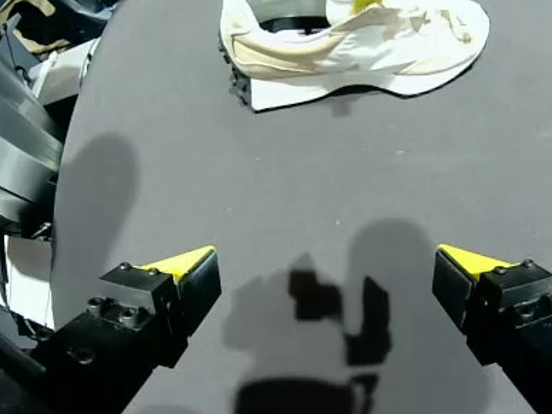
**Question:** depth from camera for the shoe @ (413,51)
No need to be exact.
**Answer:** About 23 cm from the camera.

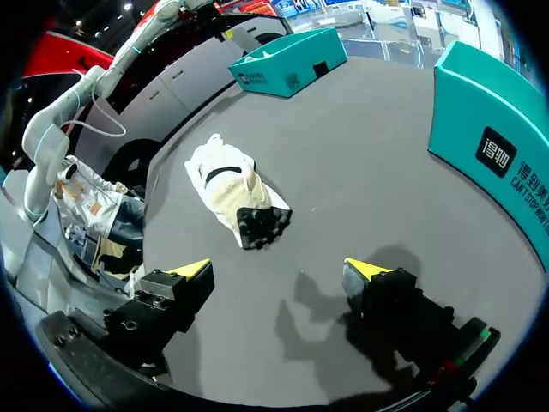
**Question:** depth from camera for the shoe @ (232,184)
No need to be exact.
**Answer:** About 19 cm from the camera.

